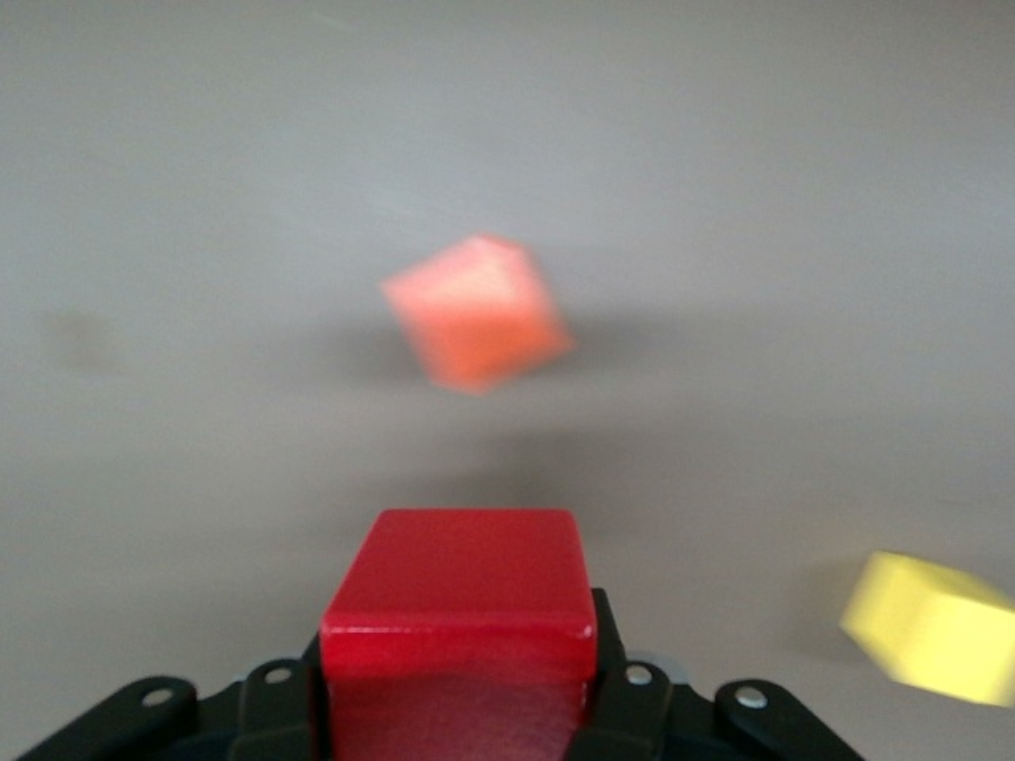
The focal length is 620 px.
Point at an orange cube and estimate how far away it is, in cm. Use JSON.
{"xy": [476, 311], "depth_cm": 26.0}
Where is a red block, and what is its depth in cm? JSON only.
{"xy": [457, 596], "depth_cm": 12.3}
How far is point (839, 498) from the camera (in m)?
0.333
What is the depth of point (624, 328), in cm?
31.0
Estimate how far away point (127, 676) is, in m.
0.340
